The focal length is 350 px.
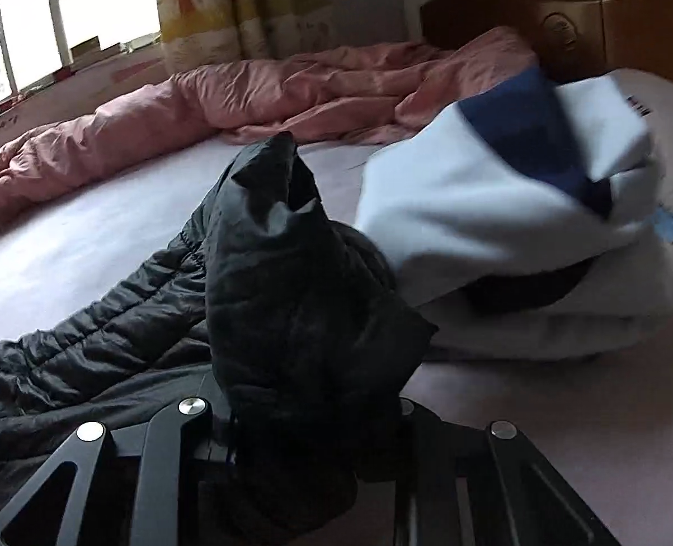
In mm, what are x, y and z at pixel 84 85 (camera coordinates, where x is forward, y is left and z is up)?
(845, 874, 665)

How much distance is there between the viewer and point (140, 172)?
741 millimetres

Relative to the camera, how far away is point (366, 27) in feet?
3.688

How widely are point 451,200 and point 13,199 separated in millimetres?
1088

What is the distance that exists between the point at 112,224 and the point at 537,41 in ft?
3.756

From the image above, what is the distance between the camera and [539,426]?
0.622 ft

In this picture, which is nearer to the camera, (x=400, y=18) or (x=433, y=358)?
(x=433, y=358)

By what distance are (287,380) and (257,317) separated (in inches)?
0.67

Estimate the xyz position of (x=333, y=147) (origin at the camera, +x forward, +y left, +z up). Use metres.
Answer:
(0.646, 0.002, 0.245)

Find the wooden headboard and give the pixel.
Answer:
(632,27)

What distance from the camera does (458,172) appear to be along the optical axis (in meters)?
0.201

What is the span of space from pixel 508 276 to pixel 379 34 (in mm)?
1372

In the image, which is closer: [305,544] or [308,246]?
[308,246]

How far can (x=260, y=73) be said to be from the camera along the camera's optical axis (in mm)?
755

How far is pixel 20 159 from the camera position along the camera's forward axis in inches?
25.56

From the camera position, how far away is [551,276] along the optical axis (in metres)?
0.175

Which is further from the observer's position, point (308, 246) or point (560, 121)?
point (560, 121)

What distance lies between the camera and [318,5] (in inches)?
38.42
